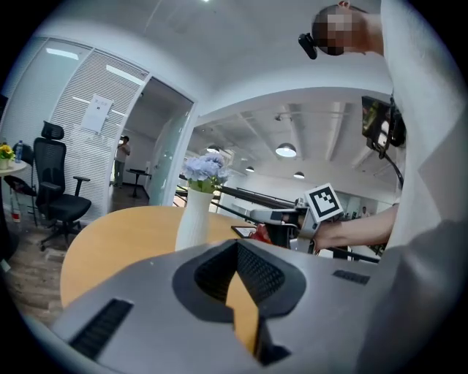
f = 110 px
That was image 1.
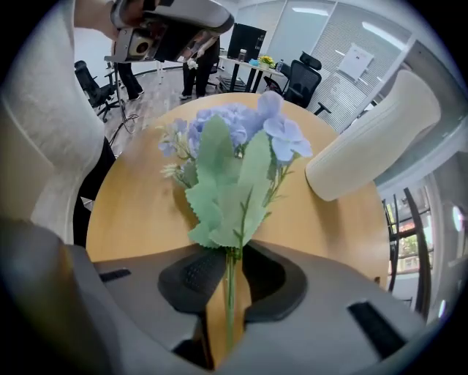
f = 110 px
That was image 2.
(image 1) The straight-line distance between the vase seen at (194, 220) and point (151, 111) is 4.45 meters.
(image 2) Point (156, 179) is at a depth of 0.13 meters.
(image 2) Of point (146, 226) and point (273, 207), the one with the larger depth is point (273, 207).
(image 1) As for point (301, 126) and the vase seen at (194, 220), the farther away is point (301, 126).
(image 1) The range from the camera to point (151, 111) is 2.76 meters.
